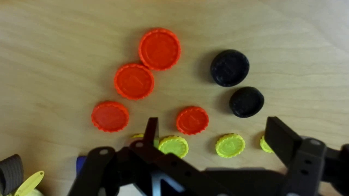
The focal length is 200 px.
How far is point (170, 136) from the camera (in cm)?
20.6
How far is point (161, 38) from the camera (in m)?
0.146
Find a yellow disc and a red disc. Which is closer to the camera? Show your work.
Yellow disc: pixel (230, 145), depth ~ 21.8 cm
Red disc: pixel (192, 120), depth ~ 19.3 cm
Compare the depths: 19.3 < 21.8
Closer to the camera: red disc
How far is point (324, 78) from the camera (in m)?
0.189
